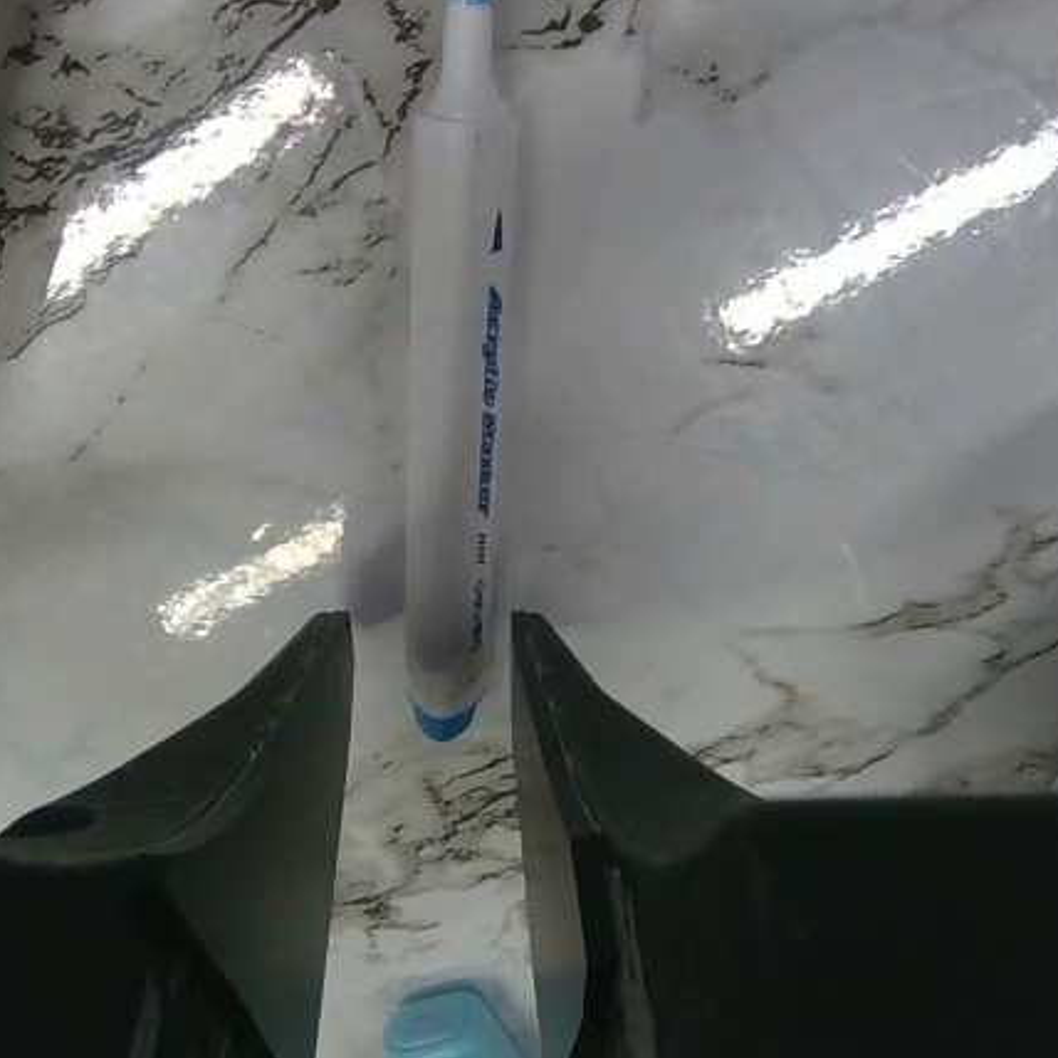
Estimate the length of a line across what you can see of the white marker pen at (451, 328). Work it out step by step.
Actual size ≈ 1.2 cm
Endpoints: (411, 328), (500, 330)
Size in pixels = √((500 - 411)² + (330 - 328)²) = 89 px
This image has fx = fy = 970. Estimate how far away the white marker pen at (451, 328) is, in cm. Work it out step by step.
Depth = focal length × actual size / size in pixels = 970 × 1.2 / 89 = 13.1 cm
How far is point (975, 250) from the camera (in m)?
0.124
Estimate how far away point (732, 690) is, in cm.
15.8
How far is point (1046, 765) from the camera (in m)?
0.160
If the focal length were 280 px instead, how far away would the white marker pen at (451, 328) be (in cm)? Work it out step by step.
Depth = focal length × actual size / size in pixels = 280 × 1.2 / 89 = 3.8 cm
